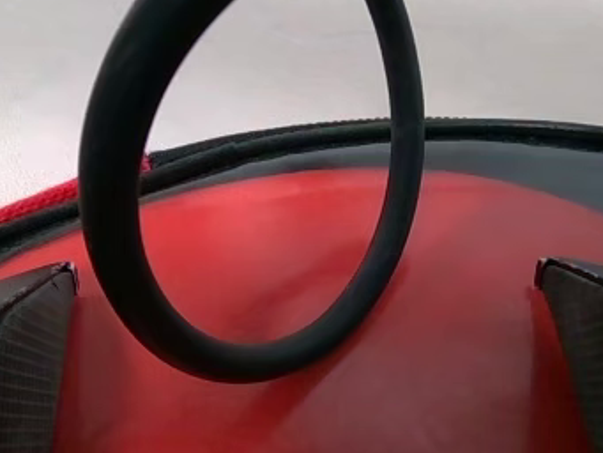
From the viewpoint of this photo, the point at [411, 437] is 9.4 centimetres away.
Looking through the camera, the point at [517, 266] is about 11.2 centimetres away.
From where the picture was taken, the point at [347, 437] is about 9.2 centimetres away.
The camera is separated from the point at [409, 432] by 9.4 centimetres.
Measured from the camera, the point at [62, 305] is 9.2 centimetres away.
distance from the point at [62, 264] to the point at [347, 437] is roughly 4.5 centimetres
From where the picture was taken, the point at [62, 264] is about 9.5 centimetres away.
